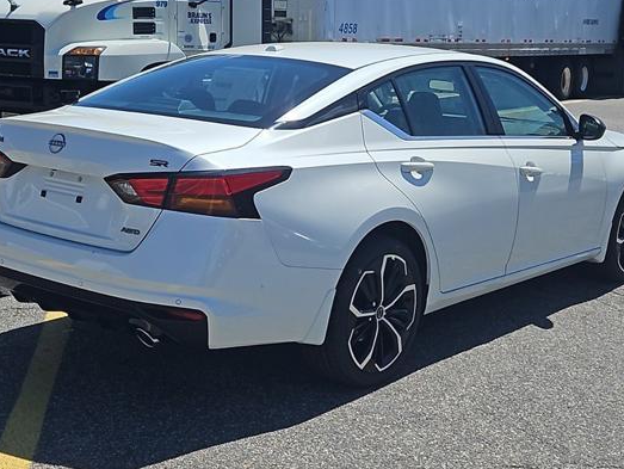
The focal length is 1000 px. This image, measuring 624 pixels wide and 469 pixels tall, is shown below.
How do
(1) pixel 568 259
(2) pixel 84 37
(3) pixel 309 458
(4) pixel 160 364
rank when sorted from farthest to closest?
(2) pixel 84 37 > (1) pixel 568 259 > (4) pixel 160 364 > (3) pixel 309 458

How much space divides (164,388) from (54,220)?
918 mm

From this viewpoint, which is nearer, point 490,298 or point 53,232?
point 53,232

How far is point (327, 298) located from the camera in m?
4.31

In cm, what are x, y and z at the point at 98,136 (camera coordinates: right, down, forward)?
(-89, -41, 418)

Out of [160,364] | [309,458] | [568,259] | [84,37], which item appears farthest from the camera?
[84,37]

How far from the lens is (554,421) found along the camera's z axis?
435 cm

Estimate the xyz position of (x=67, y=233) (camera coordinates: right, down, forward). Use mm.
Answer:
(-1030, -5, 4212)

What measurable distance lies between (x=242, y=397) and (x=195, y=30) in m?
8.54

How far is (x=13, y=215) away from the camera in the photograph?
445 cm

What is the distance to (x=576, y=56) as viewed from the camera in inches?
1044

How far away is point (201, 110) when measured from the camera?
15.4 ft

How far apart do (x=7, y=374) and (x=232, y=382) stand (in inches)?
40.9

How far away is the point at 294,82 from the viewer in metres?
4.82

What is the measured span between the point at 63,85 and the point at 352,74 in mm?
7005

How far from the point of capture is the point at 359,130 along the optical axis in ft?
15.3

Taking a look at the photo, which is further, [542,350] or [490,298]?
[490,298]

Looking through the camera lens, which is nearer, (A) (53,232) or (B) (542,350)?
(A) (53,232)

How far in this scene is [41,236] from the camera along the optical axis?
4.29 metres

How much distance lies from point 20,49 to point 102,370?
24.5ft

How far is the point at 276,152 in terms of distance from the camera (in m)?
4.22

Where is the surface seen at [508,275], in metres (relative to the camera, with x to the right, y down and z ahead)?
(1.09, 0.22, 5.52)

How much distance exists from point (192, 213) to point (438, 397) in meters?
1.47
